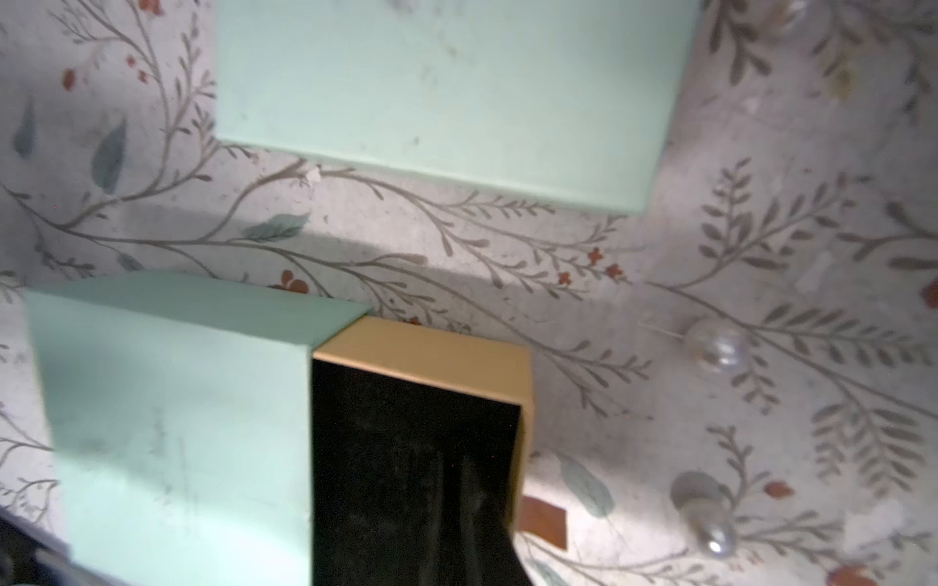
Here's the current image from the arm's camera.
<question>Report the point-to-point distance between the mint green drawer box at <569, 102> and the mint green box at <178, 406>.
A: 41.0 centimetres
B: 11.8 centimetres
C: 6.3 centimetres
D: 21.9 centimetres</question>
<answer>B</answer>
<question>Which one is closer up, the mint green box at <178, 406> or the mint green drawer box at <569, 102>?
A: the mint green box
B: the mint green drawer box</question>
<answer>B</answer>
